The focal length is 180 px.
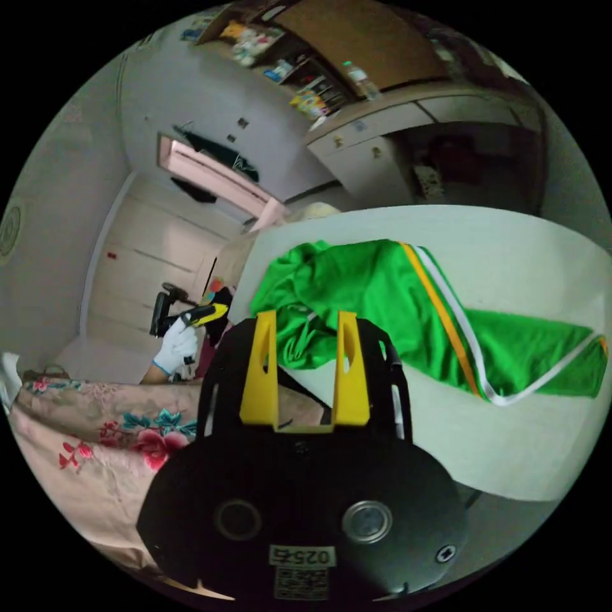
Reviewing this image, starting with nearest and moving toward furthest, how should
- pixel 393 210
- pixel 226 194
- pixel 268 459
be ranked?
1. pixel 268 459
2. pixel 393 210
3. pixel 226 194

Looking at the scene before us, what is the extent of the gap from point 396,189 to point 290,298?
41.51 inches

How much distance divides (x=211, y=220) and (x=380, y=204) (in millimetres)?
3102

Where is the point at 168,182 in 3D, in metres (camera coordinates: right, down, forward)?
(-2.405, -2.245, 2.034)

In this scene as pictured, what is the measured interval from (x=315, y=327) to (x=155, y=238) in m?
3.65

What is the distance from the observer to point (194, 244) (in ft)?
9.23

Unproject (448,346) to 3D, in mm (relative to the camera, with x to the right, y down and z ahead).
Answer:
(171, 42, 176)

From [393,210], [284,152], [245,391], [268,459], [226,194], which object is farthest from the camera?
[226,194]

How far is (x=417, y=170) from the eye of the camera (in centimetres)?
78.4

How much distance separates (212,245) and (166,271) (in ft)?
3.29

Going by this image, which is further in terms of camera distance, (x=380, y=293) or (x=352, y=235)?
(x=352, y=235)

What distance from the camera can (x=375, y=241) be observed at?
25.1cm

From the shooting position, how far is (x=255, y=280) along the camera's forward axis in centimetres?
58.5

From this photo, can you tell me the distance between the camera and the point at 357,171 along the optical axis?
2.796 feet

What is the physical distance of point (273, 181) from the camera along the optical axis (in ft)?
6.01

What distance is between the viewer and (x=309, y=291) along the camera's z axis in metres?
0.32

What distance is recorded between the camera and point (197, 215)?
2.68m

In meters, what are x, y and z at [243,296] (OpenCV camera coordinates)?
(-0.231, -0.057, 0.618)

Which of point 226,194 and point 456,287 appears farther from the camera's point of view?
point 226,194

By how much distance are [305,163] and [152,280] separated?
3.10 metres

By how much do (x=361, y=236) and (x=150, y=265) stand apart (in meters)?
3.64

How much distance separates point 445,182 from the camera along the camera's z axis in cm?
82.2
